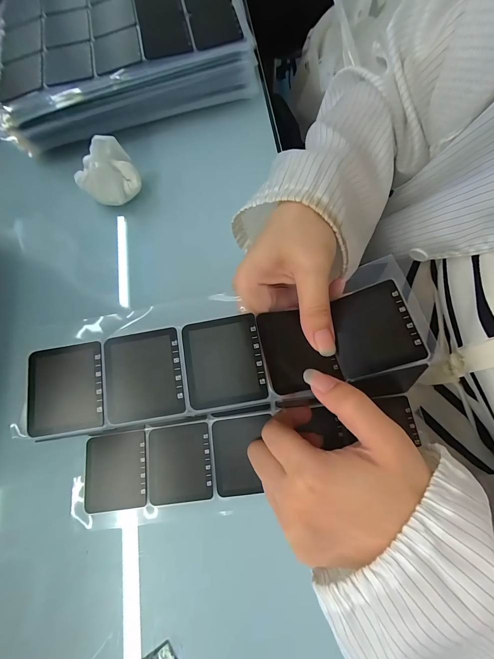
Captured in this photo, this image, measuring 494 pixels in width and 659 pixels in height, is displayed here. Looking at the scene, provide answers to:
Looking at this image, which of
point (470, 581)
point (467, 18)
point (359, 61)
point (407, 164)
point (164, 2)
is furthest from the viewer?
point (359, 61)

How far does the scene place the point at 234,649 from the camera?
0.20 m

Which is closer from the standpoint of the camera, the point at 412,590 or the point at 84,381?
the point at 412,590

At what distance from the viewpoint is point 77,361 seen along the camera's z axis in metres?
0.19

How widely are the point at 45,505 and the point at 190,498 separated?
282mm

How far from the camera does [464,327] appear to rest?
0.774 feet

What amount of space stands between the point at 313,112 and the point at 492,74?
0.59 m

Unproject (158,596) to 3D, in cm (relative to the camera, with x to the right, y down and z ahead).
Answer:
(-6.4, 19.1, 20.2)

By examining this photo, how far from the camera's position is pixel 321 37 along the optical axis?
66.3 centimetres

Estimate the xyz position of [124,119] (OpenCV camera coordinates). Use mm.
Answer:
(-136, -235, 315)

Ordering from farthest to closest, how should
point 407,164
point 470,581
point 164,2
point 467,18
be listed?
point 164,2 > point 407,164 > point 467,18 > point 470,581

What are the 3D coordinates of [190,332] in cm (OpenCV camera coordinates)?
(-3.8, 0.2, 18.8)

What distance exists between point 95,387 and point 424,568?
205 mm

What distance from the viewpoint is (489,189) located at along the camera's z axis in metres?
0.21

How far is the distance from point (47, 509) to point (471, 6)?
62.2 centimetres

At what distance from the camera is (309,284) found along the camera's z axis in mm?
176

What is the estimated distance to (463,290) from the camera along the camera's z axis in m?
0.23

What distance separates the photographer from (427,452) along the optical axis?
0.19 metres

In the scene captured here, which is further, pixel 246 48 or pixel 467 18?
pixel 246 48

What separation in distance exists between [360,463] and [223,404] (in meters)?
0.08

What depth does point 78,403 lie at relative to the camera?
18.3 centimetres

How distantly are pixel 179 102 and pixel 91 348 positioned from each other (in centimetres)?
29.2

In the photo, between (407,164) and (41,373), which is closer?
(41,373)
